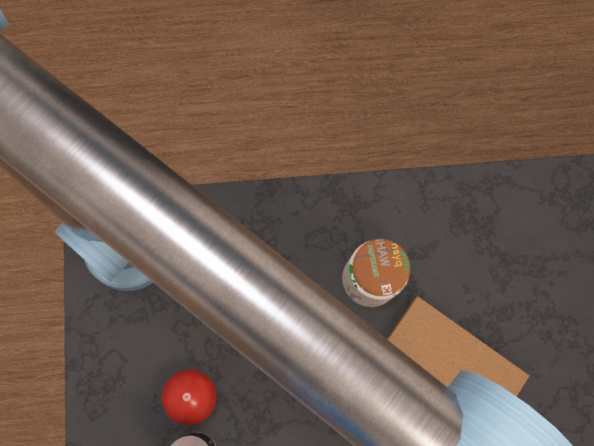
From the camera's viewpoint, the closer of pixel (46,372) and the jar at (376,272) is the jar at (376,272).
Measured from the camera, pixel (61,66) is 189.6 centimeters away.
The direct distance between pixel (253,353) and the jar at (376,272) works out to 44.3 centimeters.
